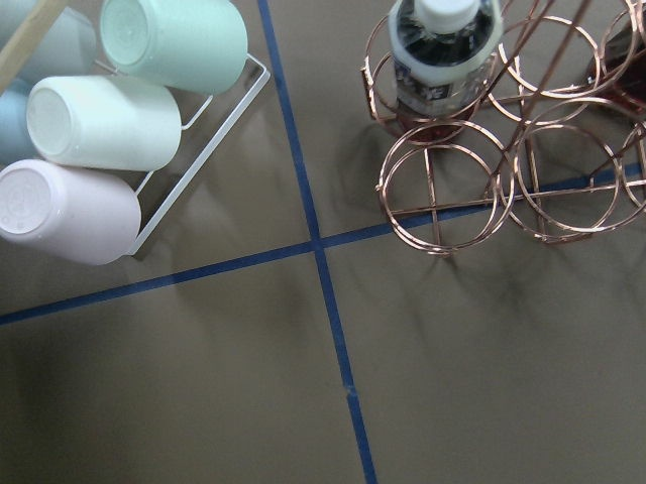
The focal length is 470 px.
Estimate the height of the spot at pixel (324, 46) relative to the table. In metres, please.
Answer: 0.000
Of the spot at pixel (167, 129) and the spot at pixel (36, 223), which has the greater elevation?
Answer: spot at pixel (36, 223)
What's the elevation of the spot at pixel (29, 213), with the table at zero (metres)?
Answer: 0.164
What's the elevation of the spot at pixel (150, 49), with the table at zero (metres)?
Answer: 0.159
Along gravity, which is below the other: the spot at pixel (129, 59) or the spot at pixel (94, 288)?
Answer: spot at pixel (94, 288)
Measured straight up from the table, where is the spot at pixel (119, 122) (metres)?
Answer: 0.139
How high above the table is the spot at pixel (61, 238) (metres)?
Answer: 0.147
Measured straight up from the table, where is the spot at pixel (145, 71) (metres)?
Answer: 0.145
